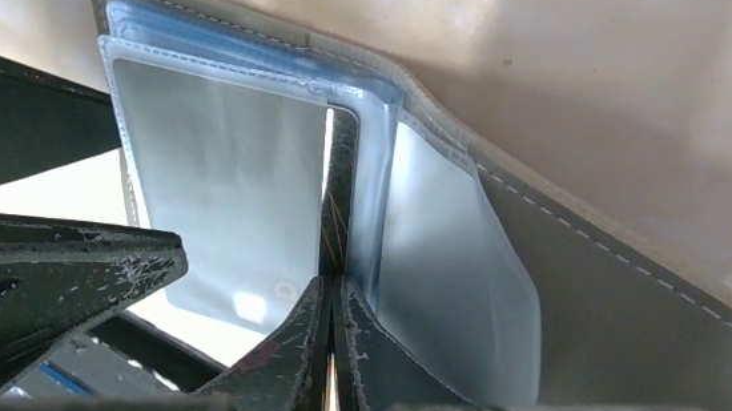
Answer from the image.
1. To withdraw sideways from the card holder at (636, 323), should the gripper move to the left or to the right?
left
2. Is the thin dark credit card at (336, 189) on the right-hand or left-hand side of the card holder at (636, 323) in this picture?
left
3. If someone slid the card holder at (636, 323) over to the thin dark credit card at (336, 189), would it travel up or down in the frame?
up
